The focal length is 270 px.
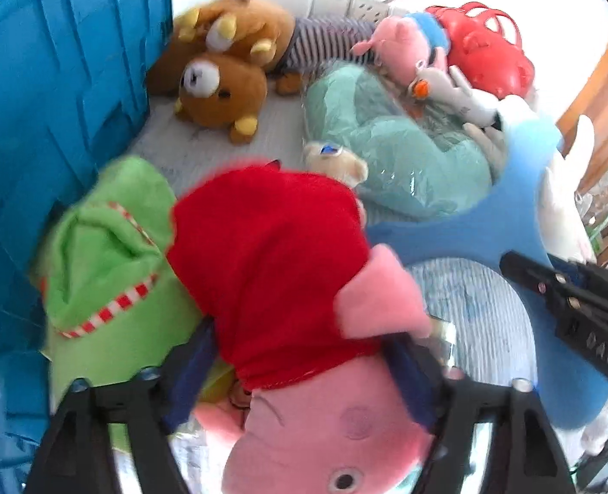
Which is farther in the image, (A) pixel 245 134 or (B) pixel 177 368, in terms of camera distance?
(A) pixel 245 134

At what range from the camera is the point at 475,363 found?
0.760ft

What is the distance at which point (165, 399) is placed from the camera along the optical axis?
2.57 inches

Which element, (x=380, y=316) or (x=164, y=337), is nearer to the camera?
(x=380, y=316)

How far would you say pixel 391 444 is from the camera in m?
0.072

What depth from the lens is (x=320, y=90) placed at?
0.914ft

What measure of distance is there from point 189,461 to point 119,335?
14.9cm

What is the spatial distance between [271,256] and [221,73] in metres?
0.255

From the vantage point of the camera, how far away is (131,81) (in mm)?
185

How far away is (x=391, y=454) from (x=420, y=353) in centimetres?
4.0

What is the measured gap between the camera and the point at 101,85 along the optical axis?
141 millimetres

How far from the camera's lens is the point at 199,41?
0.767 feet

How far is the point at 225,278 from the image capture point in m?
0.099

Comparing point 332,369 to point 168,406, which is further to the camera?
point 332,369

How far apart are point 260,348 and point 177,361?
0.033 meters

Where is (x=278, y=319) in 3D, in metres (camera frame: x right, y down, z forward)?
(-0.010, 0.027, 0.097)

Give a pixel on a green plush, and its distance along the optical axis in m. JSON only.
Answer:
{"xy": [105, 253], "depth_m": 0.123}

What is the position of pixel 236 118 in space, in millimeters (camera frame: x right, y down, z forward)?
(-82, -158, 289)
